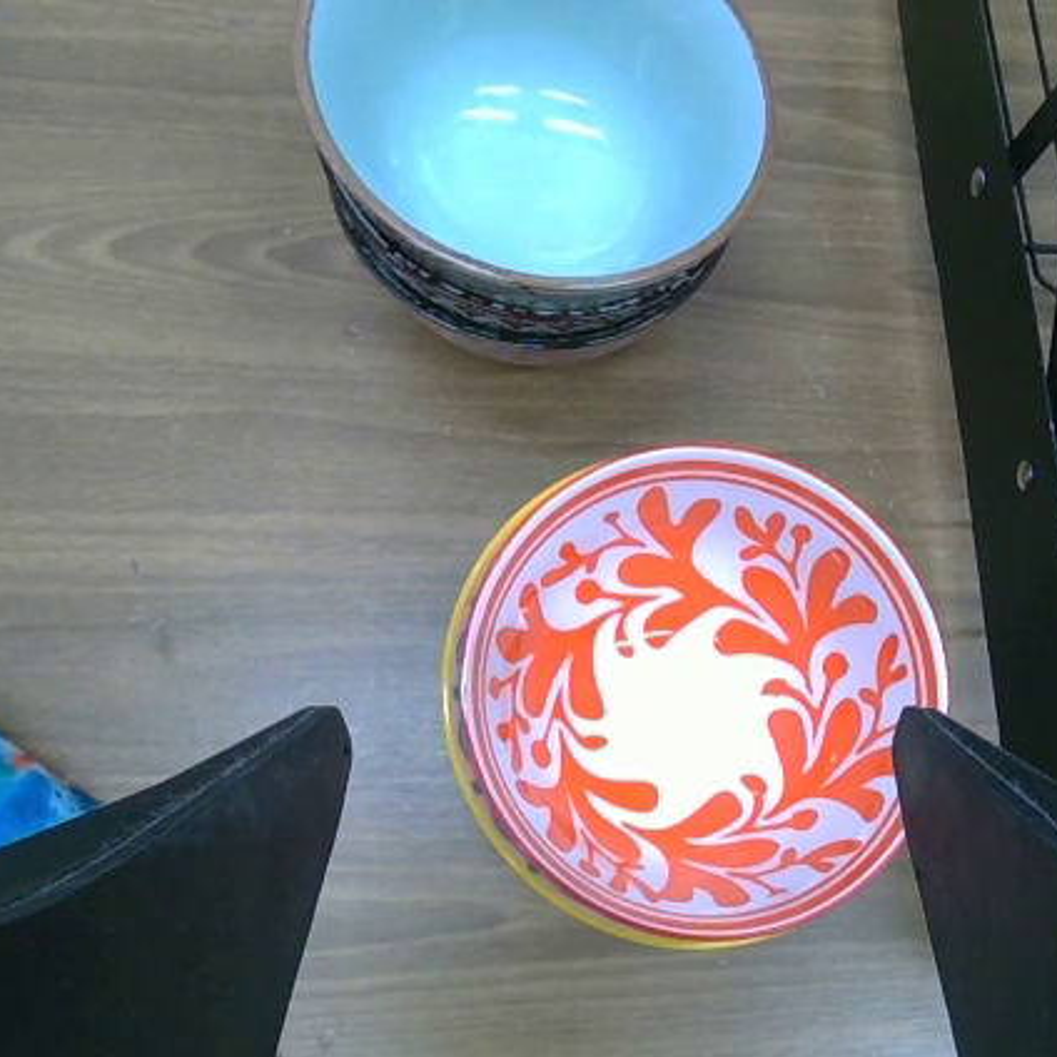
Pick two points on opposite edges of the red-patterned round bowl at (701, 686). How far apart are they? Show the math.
True size ≈ 11.8 cm
Edge pixels: (618, 936), (759, 455)
Size in the image = √((759 − 618)² + (936 − 455)²) = 501 px
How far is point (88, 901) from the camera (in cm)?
8.4
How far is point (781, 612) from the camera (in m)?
0.27
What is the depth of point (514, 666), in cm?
24.0
